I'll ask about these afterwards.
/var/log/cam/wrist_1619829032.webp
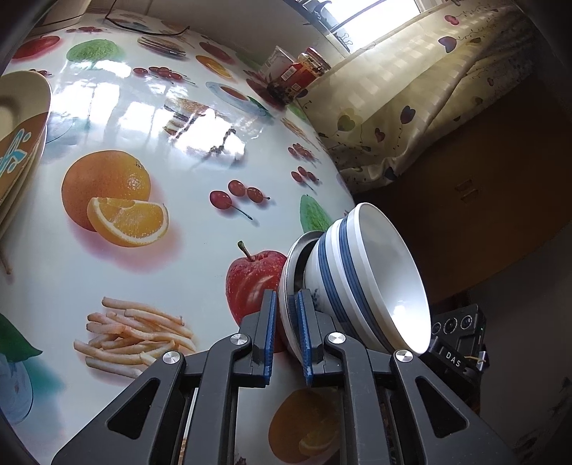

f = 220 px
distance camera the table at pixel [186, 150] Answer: Around 16.3 cm
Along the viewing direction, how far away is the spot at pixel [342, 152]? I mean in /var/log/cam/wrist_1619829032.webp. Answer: Around 61.2 cm
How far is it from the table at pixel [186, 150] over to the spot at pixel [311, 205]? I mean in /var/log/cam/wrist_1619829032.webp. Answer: Around 16.6 cm
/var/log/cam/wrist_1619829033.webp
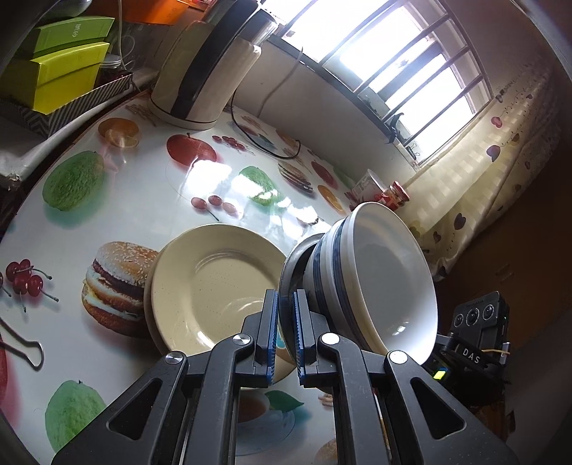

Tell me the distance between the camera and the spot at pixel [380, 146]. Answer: Around 65.3 cm
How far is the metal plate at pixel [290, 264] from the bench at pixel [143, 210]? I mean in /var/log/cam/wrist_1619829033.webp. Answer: Around 16.6 cm
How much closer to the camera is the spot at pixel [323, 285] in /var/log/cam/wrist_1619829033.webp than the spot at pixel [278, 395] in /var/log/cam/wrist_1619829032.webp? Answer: 2.4 cm
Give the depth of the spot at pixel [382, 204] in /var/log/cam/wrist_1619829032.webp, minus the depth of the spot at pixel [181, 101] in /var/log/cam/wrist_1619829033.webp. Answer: 71.6 cm
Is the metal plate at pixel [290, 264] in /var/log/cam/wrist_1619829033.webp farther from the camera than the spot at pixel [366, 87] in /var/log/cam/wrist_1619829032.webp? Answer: No
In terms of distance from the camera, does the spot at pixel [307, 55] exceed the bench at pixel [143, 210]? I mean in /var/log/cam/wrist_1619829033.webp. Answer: Yes
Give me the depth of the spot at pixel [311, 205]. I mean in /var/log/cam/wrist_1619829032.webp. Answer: Around 27.5 cm
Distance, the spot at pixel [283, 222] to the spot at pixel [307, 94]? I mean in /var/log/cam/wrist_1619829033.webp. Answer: Around 42.8 cm
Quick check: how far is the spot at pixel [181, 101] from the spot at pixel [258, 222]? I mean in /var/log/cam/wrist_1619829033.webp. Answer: Around 23.1 cm
